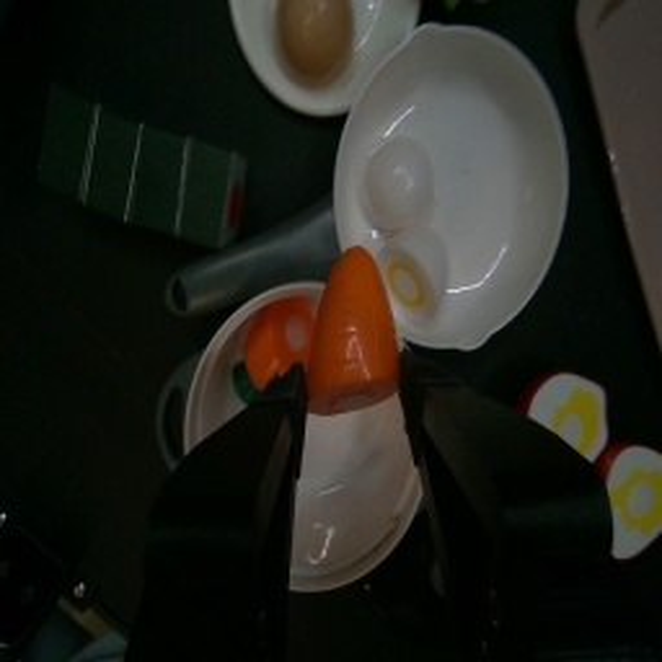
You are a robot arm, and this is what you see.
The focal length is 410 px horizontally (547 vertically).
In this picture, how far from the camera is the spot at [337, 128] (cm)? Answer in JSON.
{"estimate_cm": 25.3}
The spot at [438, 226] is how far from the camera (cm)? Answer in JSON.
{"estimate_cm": 25.2}
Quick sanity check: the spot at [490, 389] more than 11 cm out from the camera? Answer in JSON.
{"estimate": true}
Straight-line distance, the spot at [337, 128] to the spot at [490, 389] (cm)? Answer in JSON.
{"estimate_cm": 16.2}
